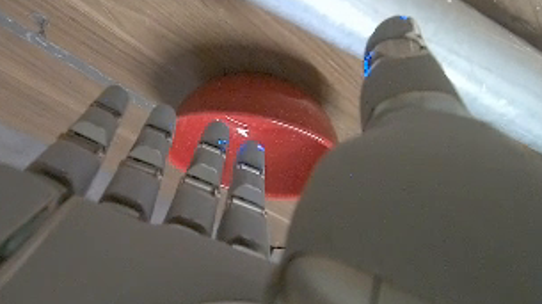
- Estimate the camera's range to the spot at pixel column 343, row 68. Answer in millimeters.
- ~289 mm
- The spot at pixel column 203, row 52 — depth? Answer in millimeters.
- ~291 mm
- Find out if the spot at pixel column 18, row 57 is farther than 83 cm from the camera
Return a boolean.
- False
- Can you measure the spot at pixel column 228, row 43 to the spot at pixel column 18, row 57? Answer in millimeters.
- ~212 mm
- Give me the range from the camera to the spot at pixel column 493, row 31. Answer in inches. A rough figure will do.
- ~9 in
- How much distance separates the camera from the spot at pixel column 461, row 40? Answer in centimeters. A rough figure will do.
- ~21 cm
